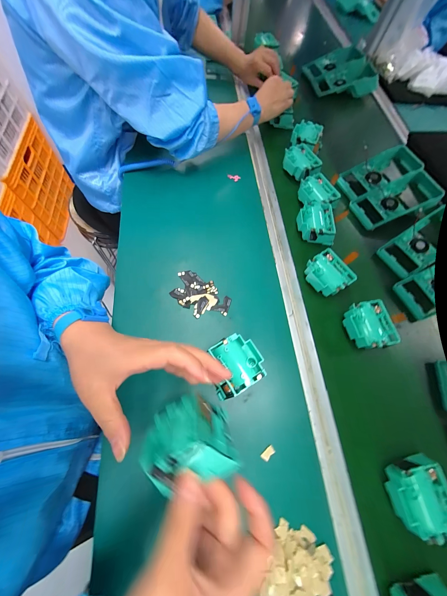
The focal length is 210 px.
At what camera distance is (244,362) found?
305mm

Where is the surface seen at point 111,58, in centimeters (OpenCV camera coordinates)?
(-16.9, -35.6, 32.1)

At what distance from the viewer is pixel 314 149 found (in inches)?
20.54

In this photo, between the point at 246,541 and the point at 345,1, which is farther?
the point at 345,1

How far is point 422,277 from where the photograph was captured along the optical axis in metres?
0.429

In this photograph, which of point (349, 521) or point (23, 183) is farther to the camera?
point (23, 183)

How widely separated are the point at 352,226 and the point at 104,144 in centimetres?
57.5

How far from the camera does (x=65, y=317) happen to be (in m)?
0.239

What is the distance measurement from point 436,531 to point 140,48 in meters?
0.754

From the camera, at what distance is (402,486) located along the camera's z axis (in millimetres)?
271

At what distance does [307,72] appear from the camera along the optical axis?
29.70 inches

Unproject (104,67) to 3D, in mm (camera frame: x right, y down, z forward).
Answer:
(-187, -354, 332)

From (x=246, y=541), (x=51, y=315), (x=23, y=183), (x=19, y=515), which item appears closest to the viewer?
(x=246, y=541)

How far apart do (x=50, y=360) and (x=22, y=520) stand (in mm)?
138

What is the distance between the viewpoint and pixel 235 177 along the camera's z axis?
0.502 m

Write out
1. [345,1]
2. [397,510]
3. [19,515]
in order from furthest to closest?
[345,1], [397,510], [19,515]

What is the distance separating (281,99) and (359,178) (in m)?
0.266

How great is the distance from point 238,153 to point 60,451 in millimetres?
652

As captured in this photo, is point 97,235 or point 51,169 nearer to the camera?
point 97,235

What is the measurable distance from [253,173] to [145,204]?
28.4 centimetres

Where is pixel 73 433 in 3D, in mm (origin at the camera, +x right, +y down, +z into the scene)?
(-174, 157, 229)

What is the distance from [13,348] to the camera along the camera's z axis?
0.191 metres

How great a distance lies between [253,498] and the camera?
0.160 metres
